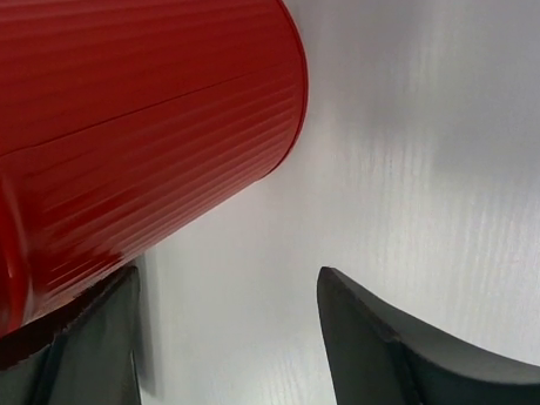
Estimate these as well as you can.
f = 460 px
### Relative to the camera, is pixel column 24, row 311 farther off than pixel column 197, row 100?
No

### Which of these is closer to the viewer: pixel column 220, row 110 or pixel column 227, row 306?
Pixel column 220, row 110

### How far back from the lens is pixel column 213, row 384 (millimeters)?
316 mm

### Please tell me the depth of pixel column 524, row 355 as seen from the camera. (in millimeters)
186 mm

